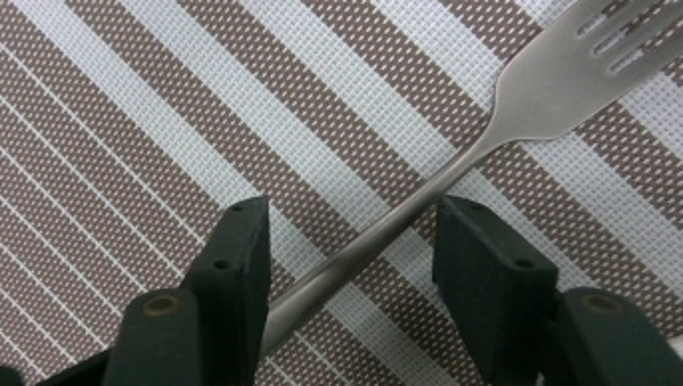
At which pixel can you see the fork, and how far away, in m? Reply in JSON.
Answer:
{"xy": [536, 100], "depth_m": 0.110}

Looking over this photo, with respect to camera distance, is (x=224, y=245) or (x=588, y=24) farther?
(x=588, y=24)

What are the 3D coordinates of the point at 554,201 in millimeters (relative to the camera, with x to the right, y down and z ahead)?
(55, 2, 114)

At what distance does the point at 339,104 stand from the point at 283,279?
5.3 cm

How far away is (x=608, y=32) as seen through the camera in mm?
105

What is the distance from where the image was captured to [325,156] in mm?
120

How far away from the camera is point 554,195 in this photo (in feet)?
0.374

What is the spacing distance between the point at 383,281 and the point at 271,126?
0.177 ft

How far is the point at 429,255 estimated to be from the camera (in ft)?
0.393

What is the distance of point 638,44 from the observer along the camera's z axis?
0.345ft

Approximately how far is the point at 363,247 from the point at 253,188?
35 millimetres

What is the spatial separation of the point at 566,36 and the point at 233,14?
0.279 ft

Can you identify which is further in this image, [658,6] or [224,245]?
[658,6]

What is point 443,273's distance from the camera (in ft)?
0.314

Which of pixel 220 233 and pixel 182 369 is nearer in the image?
pixel 182 369

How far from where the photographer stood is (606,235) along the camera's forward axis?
0.114 metres

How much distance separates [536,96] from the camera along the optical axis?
0.360 feet

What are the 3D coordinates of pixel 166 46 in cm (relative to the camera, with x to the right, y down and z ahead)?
(-5.0, -4.2, 12.1)
